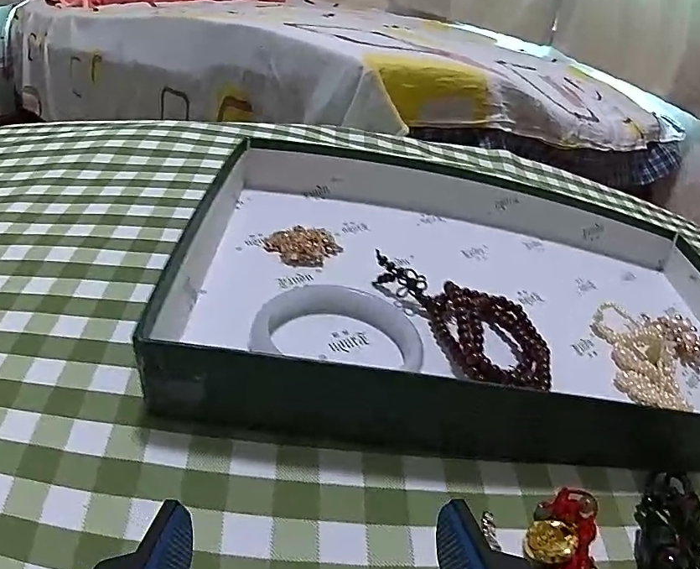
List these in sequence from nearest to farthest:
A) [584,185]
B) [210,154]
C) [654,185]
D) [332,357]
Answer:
[332,357], [210,154], [584,185], [654,185]

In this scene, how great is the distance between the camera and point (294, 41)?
586 mm

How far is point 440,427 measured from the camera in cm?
16.2

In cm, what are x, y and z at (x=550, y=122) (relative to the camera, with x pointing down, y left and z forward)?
(-29.0, -34.1, 81.6)

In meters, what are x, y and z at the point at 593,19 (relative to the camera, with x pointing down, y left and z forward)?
(-0.941, -0.824, 1.466)

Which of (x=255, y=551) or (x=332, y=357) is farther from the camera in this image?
(x=332, y=357)

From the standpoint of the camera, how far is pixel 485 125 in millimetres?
672

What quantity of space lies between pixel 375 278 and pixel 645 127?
4.406 feet

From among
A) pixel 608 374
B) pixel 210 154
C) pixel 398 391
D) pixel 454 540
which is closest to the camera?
pixel 454 540

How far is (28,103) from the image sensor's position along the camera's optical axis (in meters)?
1.477

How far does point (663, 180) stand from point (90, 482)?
1843mm

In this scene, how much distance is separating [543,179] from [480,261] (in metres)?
0.302

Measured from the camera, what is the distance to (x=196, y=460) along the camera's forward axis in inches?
5.95

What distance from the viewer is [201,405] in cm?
15.7

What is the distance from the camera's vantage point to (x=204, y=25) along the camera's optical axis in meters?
0.703

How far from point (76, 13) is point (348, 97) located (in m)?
1.197

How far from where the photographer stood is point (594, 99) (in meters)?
1.164

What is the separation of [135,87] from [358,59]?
54.7 cm

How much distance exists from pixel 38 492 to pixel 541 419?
6.42 inches

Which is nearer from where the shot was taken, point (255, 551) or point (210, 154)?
point (255, 551)

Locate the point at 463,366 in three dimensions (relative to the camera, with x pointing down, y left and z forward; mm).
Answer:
(32, -46, 203)

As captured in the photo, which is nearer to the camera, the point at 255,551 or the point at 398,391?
the point at 255,551

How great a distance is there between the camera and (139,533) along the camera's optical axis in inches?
4.92
